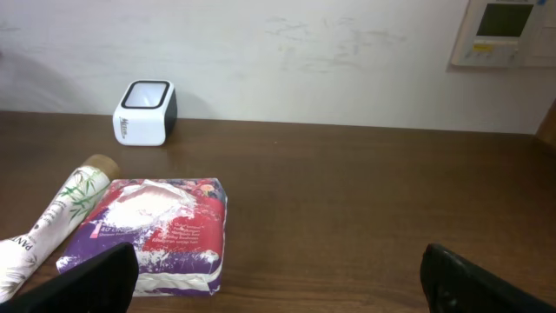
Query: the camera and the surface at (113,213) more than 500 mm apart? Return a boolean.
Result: false
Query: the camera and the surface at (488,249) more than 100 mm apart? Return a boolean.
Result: true
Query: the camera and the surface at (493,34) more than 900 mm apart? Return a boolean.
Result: false
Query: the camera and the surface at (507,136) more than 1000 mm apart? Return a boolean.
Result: false
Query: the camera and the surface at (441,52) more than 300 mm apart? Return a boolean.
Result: true
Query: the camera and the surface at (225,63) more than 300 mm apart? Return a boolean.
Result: true
